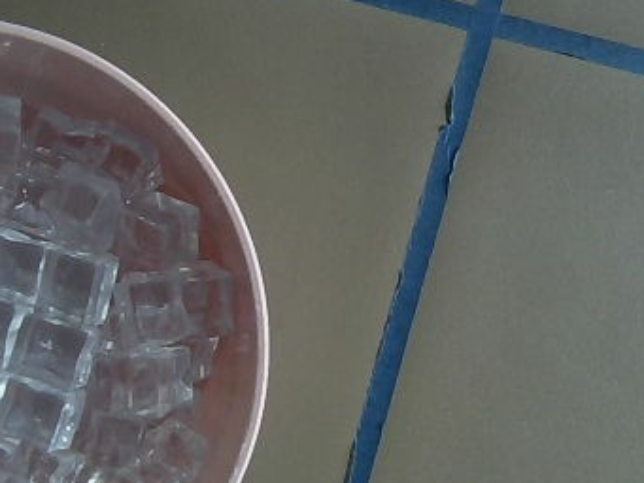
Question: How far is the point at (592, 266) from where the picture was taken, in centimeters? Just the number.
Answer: 35.7

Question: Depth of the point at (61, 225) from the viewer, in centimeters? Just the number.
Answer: 30.9

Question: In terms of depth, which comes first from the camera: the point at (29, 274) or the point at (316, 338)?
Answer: point at (29, 274)

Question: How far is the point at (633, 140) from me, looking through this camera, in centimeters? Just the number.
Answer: 35.8

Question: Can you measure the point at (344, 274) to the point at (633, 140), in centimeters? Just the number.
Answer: 12.8

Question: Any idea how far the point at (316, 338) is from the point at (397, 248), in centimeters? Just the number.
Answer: 5.0

